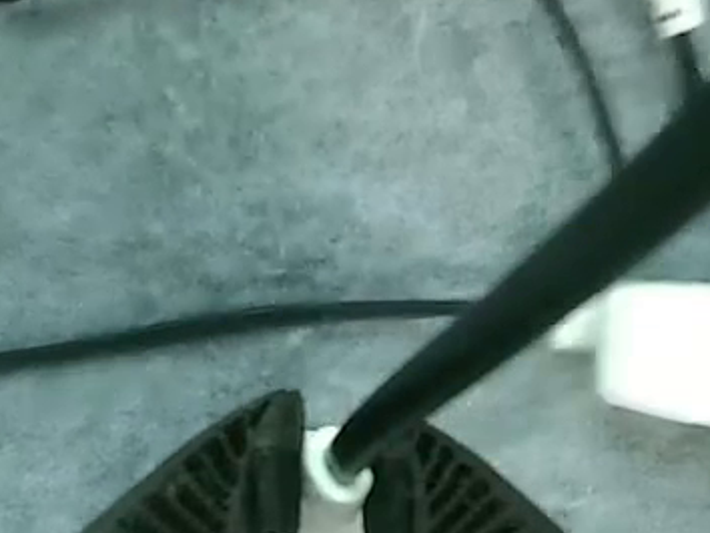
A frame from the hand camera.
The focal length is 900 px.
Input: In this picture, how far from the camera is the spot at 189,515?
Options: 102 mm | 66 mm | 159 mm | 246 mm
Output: 102 mm
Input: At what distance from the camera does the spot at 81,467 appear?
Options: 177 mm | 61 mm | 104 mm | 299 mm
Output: 177 mm
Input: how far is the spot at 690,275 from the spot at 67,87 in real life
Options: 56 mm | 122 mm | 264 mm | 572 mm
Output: 122 mm
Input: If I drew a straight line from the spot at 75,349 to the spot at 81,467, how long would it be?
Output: 23 mm
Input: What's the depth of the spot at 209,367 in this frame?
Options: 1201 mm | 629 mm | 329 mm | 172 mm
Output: 172 mm
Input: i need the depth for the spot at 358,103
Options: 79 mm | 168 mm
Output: 168 mm
